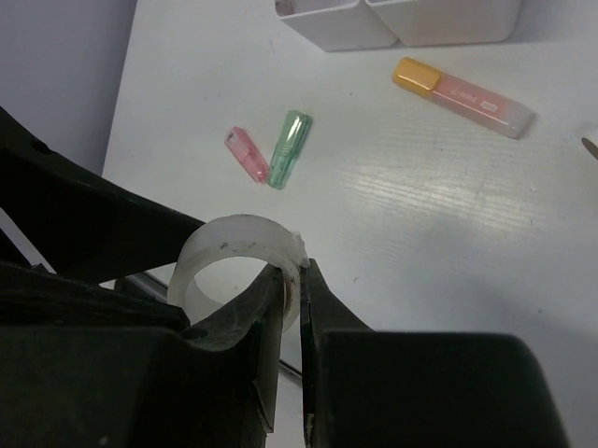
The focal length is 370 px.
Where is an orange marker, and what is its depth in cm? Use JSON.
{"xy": [492, 111], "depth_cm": 26.7}
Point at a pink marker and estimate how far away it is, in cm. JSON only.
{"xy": [237, 142], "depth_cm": 43.0}
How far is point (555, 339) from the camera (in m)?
0.24
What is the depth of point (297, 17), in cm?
31.8
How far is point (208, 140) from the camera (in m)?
0.48
